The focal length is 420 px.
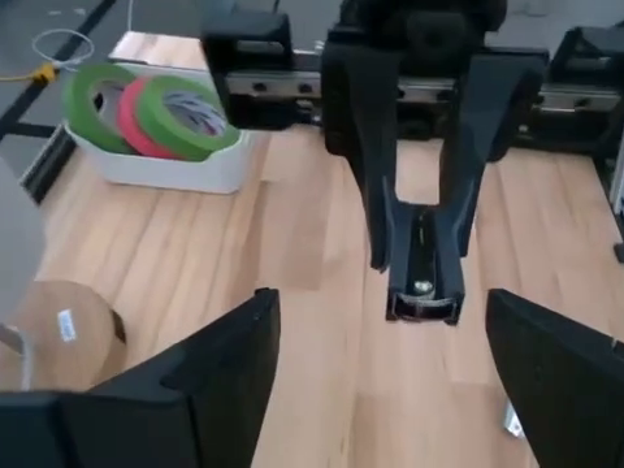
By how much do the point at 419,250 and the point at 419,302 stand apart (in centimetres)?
2.1

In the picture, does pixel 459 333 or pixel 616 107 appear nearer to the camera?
pixel 616 107

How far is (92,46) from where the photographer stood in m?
2.198

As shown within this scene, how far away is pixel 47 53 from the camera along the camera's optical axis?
2.159 metres

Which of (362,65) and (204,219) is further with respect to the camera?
(204,219)

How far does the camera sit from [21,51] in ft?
7.129

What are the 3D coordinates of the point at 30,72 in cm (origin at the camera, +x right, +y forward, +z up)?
(-130.6, 207.7, 75.5)

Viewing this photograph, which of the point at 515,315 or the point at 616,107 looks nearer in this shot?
the point at 515,315

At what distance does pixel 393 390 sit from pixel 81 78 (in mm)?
480

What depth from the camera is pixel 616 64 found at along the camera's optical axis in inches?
6.55

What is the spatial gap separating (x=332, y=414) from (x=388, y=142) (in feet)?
1.013

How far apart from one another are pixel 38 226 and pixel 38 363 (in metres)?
0.163

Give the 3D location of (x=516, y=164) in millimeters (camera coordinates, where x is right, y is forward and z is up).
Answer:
(297, 585, 101)

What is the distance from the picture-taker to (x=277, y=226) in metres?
0.513

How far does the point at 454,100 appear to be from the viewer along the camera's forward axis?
0.576 ft

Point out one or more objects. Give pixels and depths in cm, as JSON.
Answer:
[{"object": "brown tape dispenser", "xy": [60, 324], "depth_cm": 40.3}]

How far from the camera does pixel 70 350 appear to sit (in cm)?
38.9

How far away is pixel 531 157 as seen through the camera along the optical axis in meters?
0.595
